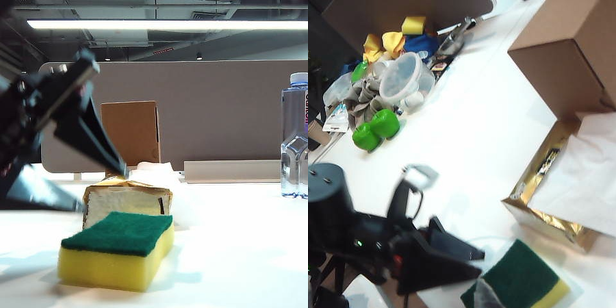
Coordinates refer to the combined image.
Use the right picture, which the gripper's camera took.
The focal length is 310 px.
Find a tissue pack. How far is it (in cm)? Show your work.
Pixel: (557, 198)
Opposite edges: (572, 221), (609, 113)
Size in the image = sqrt((609 - 572)^2 + (221 - 113)^2) = 114 px
Actual size ≈ 12.3 cm
Depth = focal length * actual size / size in the image = 310 * 12.3 / 114 = 33.4 cm
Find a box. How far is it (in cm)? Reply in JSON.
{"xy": [571, 55], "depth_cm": 29.8}
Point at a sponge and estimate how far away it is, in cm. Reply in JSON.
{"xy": [523, 283], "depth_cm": 33.4}
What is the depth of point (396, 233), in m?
0.335
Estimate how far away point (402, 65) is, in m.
0.942
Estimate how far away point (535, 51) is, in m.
0.324
